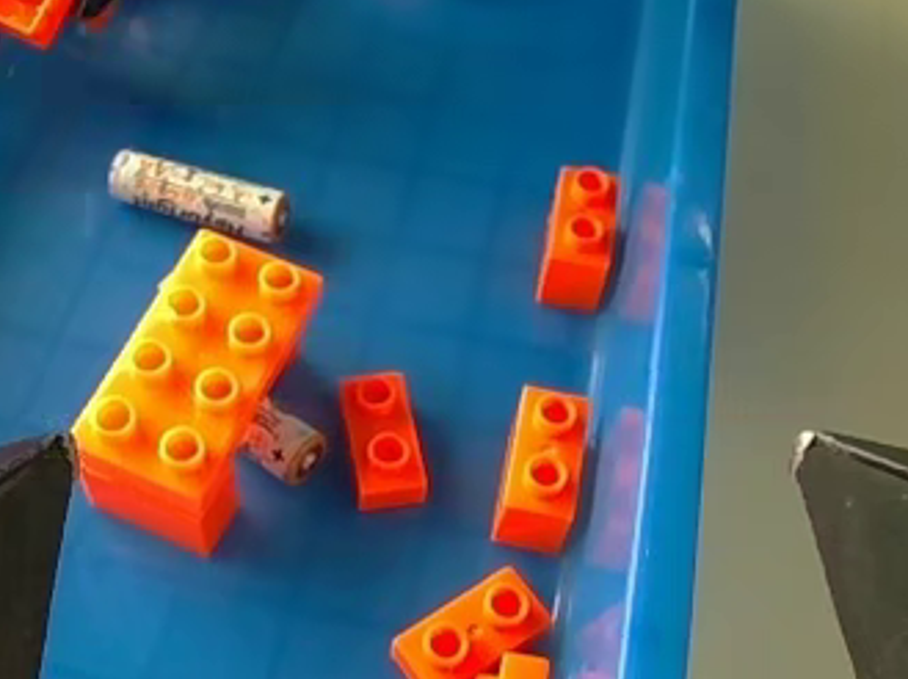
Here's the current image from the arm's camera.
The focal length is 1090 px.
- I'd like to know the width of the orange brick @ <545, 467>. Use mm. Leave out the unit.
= 16
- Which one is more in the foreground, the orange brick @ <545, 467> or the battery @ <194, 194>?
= orange brick
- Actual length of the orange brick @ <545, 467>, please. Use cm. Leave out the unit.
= 3
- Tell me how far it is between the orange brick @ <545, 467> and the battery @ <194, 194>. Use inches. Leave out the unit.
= 4
